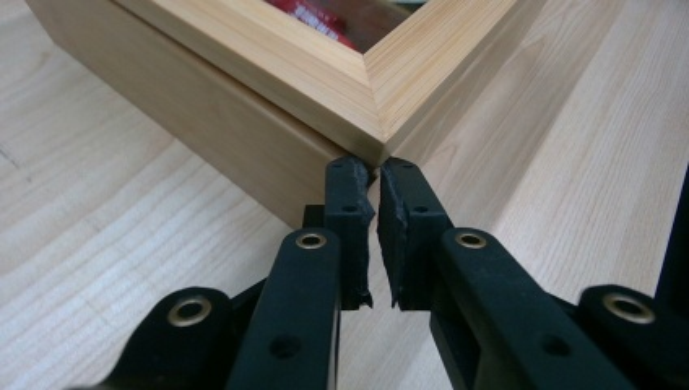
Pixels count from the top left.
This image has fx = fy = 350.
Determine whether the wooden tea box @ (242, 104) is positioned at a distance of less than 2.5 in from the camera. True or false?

False.

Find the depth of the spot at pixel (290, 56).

Approx. 9.6 cm.

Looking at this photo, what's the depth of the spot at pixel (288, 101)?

Approx. 9.7 cm.

